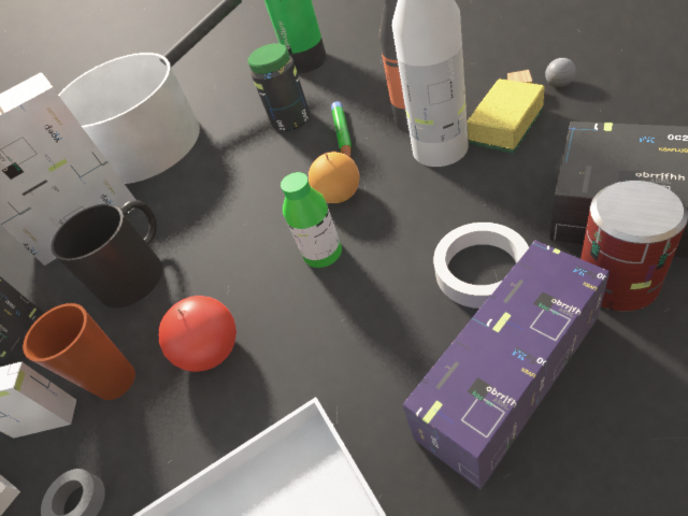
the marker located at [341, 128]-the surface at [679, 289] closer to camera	The surface at [679, 289].
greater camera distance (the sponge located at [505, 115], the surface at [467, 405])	The sponge located at [505, 115].
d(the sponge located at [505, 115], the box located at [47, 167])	23.9 in.
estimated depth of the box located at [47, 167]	26.9 in.
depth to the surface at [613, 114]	26.9 in.
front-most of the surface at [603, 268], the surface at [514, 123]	The surface at [603, 268].
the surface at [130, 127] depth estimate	30.2 in.
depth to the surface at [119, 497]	19.7 in.
